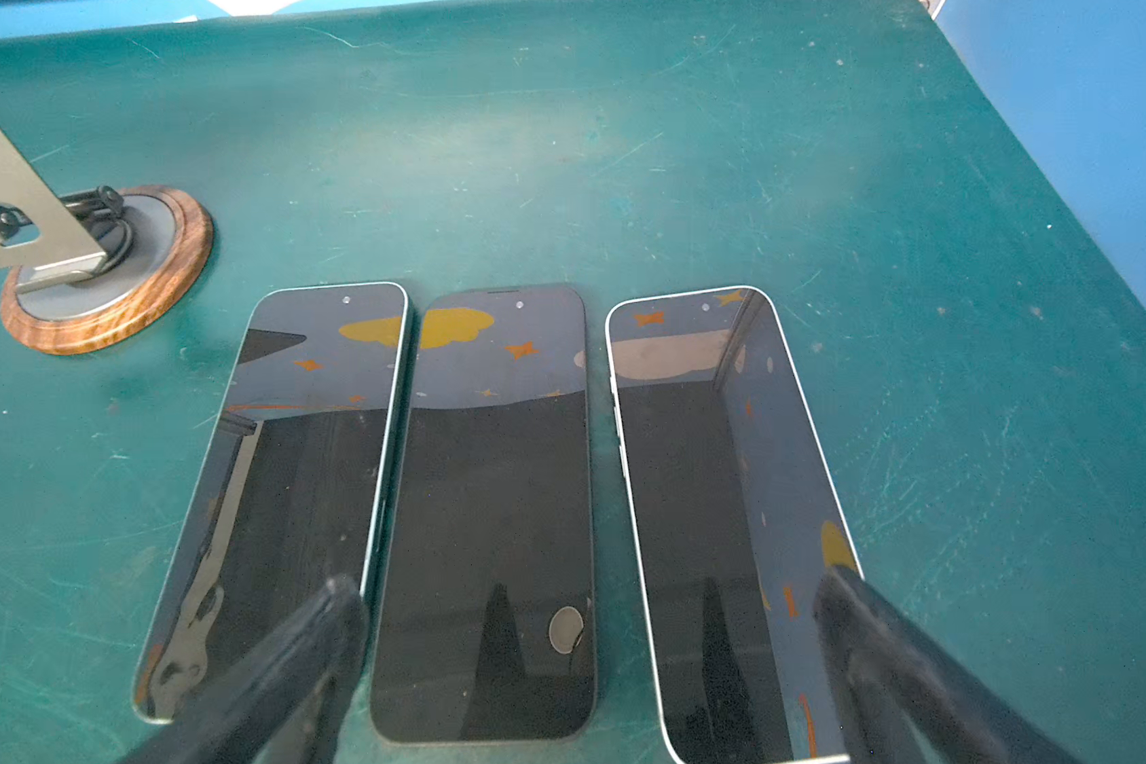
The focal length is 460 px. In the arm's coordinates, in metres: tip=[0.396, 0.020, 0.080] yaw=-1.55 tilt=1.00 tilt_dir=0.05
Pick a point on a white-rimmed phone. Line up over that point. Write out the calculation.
White-rimmed phone: at (737, 517)
Spot straight below the gripper: (584, 603)
Error right in the image ≈ 0.054 m
Error up in the image ≈ 0.025 m
Image right, in the arm's axes = (cos(yaw), sin(yaw)) = (cos(-1.55), sin(-1.55)) = (0.021, -1.000)
Image up, in the arm's axes = (-sin(yaw), cos(yaw)) = (1.000, 0.021)
Move = error right × image right + error up × image up = 0.054 × (0.021, -1.000) + 0.025 × (1.000, 0.021) = (0.026, -0.053) m
Target = tip + move = (0.396, 0.020) + (0.026, -0.053) = (0.422, -0.033) m
Distance to move = √(0.026² + (-0.053)²) = 0.059 m
Already lined up (within 0.02 m)? 0.059 ≥ 0.02, so no
